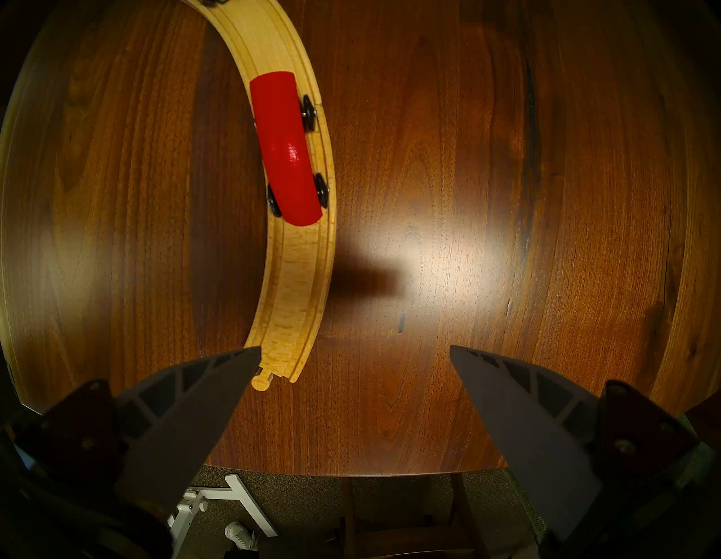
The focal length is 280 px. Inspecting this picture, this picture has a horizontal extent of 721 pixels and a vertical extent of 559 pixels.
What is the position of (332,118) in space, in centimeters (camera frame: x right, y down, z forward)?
(-1.4, -9.6, 15.8)

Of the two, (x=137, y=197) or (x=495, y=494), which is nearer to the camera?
(x=137, y=197)

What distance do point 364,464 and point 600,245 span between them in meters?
0.247

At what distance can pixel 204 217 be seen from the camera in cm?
16.6

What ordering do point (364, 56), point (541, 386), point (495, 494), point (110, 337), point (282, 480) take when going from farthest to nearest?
point (495, 494), point (282, 480), point (110, 337), point (364, 56), point (541, 386)

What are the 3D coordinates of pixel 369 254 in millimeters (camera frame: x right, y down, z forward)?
(9, -14, 174)

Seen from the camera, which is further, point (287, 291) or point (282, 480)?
point (282, 480)

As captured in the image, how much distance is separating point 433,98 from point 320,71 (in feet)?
0.234

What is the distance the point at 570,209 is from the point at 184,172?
0.259 metres

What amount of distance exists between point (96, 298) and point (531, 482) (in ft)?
0.868

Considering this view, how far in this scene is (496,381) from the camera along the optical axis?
79 millimetres

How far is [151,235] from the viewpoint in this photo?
0.544 ft

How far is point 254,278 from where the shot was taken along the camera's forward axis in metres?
0.174

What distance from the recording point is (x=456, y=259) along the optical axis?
0.177 metres

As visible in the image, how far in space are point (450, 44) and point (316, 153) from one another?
0.375ft

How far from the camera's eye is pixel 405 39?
0.150 meters

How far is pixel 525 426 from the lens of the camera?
6.7 centimetres

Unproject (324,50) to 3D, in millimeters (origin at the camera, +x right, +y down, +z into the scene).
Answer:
(-19, -139, 150)

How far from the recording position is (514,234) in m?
0.175

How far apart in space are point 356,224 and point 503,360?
115 millimetres

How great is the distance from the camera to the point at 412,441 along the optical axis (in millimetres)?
201

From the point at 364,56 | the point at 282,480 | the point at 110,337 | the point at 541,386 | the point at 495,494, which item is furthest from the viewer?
the point at 495,494
